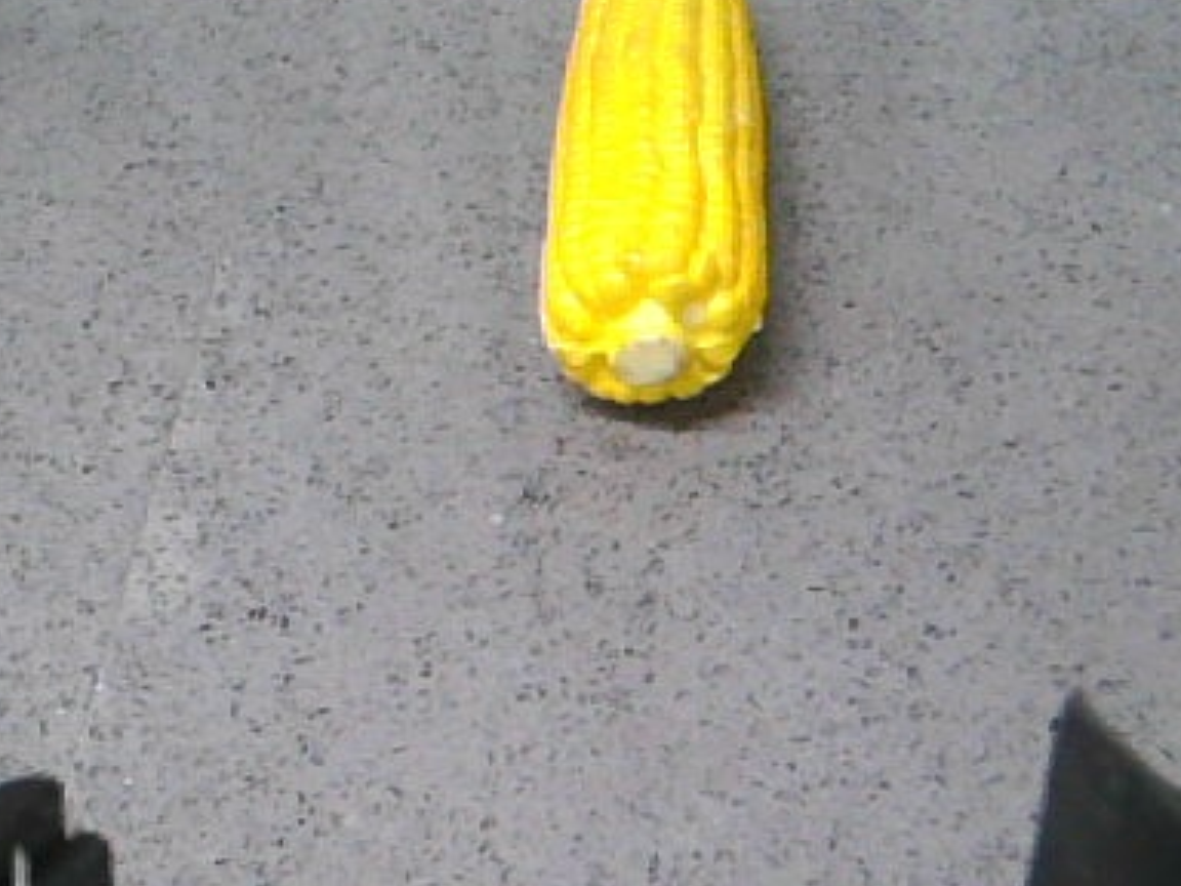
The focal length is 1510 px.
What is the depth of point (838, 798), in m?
0.28
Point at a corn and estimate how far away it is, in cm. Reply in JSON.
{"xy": [653, 263], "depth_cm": 30.8}
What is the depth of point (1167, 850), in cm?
9.5
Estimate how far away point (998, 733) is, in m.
0.29
